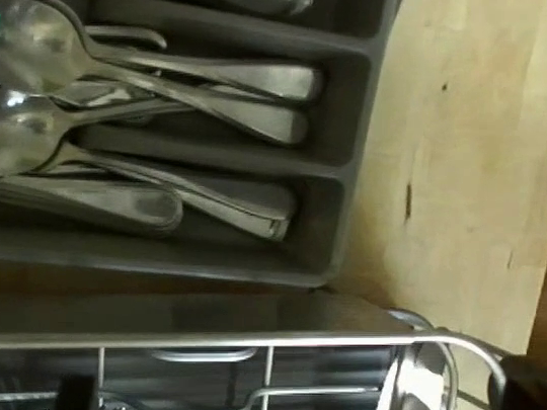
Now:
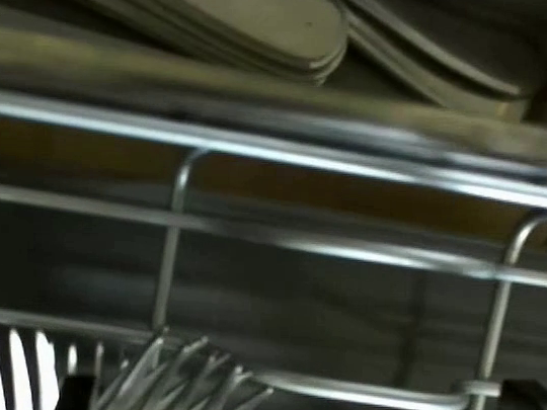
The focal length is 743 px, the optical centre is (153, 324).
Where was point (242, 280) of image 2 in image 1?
[143, 352]
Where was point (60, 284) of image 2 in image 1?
[50, 372]
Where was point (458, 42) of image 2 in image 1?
[246, 194]
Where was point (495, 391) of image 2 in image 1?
[277, 390]
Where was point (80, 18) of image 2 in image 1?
[35, 217]
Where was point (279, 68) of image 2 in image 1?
[149, 229]
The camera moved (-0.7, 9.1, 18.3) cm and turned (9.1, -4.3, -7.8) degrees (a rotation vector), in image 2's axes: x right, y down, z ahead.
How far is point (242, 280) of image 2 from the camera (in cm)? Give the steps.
Same point in image 1: (143, 352)
Lens distortion: small
Corrected for the turn = (143, 352) rotated by (-9.1, 4.3, 7.8) degrees = (187, 474)
Parallax in y = 474 - 280 = 194 px
Pixels from centre = 474 - 324 = 150 px
Depth = (focal length · move down - pixels from centre · move ahead) / parallax = (743 · 9.1 - 150 · 18.3) / 194 = (6761.3 - 2745) / 194 = 4016.3 / 194 = 20.7 cm
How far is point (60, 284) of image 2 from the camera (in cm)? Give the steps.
Same point in image 1: (50, 372)
Lens distortion: small
Corrected for the turn = (50, 372) rotated by (-9.1, 4.3, 7.8) degrees = (91, 481)
Parallax in y = 481 - 284 = 197 px
Pixels from centre = 481 - 324 = 157 px
Depth = (focal length · move down - pixels from centre · move ahead) / parallax = (743 · 9.1 - 157 · 18.3) / 197 = (6761.3 - 2873.1) / 197 = 3888.2 / 197 = 19.7 cm
